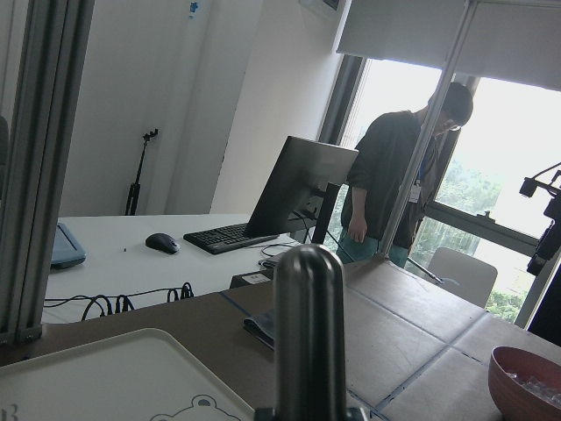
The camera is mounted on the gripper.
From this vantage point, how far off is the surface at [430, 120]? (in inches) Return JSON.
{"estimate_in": 55.5}
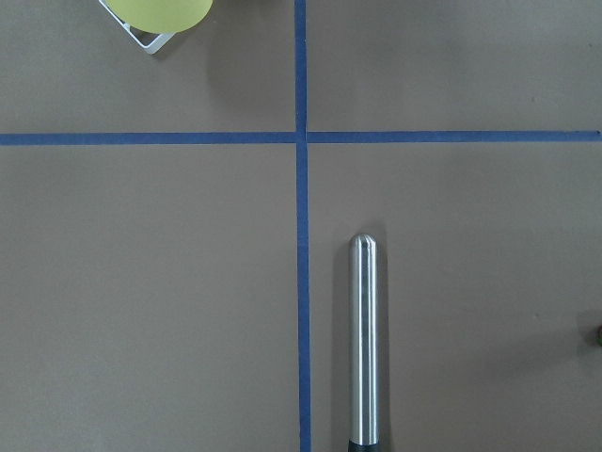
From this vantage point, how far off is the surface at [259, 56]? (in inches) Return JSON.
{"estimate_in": 14.9}
